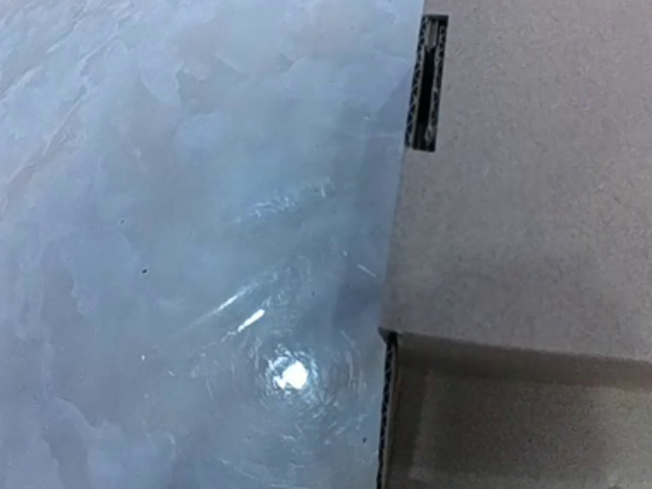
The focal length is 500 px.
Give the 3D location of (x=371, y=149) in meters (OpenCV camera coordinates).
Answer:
(0.013, -0.027, 0.140)

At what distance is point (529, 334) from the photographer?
0.075 metres

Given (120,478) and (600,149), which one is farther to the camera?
(120,478)

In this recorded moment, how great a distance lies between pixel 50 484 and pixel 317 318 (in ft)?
0.325

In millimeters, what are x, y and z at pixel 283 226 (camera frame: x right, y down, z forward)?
(-12, -5, 137)

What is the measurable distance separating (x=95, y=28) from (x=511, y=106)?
0.164 m

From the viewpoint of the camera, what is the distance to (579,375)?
0.101m

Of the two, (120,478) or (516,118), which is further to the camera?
(120,478)

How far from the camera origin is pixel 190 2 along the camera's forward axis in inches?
6.59

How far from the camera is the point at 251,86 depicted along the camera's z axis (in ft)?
0.499

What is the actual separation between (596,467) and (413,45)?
0.134 m

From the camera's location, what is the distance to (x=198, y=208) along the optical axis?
5.61 inches

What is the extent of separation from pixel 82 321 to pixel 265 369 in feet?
0.195

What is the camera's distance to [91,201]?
0.488 ft

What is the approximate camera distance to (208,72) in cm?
15.6

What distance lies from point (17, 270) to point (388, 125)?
129mm

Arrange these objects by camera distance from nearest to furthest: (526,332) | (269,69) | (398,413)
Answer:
(526,332) < (398,413) < (269,69)

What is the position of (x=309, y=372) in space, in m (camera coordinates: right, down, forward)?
(-0.005, 0.033, 0.126)

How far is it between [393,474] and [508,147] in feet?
0.265

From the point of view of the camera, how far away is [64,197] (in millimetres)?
151

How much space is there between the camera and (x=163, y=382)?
13.0 cm

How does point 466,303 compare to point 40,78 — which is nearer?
point 466,303

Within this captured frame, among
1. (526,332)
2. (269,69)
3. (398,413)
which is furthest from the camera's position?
(269,69)
